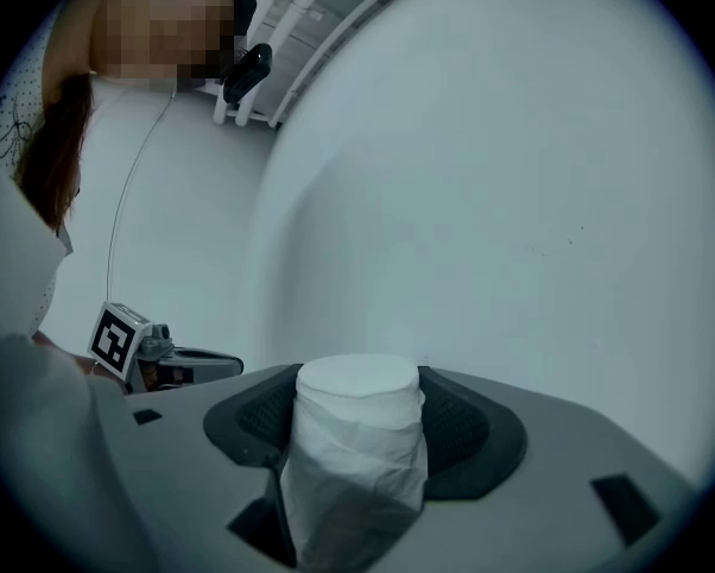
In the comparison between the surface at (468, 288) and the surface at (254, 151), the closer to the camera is the surface at (468, 288).
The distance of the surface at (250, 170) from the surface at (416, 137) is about 1385 millimetres.
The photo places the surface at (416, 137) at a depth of 126 millimetres.
